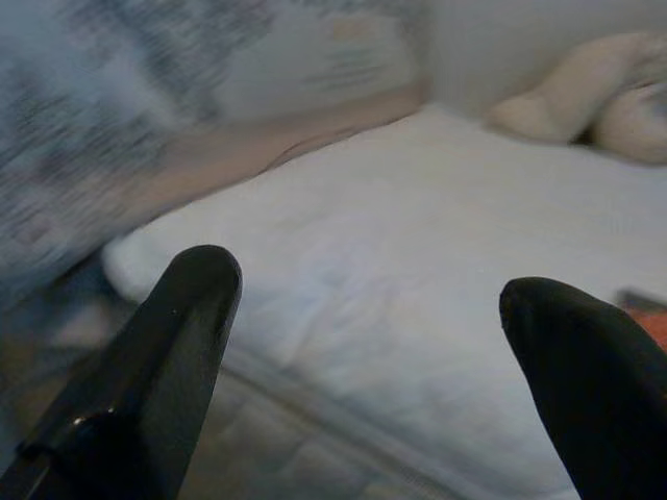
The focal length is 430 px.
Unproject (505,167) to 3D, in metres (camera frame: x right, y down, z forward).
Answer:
(0.352, -0.174, 0.894)

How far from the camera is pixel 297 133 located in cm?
78.6

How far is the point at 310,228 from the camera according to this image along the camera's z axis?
1.708ft

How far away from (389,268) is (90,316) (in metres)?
0.316

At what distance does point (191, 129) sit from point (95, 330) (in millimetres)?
267

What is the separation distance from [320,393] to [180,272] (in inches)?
12.47

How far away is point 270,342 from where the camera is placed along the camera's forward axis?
395 millimetres

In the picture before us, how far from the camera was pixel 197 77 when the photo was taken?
0.544 meters

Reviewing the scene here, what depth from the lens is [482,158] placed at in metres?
0.922

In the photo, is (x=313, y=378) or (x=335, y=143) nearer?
(x=313, y=378)

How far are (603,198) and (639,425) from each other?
2.969ft

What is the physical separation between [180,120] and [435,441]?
1.494 ft

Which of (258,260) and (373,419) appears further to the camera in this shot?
(258,260)

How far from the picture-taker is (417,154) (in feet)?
2.871

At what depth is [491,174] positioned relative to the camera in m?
0.841

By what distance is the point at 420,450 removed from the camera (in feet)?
1.152

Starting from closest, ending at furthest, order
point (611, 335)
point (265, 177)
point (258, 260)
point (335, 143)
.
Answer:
1. point (611, 335)
2. point (258, 260)
3. point (265, 177)
4. point (335, 143)

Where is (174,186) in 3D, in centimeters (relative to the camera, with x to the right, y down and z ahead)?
(-19.3, -7.4, 50.1)

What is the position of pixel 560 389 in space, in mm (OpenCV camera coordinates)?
(42, 26, 80)

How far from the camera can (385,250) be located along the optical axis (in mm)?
504

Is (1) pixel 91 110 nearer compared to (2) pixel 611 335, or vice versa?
(2) pixel 611 335

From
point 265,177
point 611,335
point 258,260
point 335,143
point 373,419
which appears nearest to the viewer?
point 611,335

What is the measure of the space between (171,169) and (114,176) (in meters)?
0.078
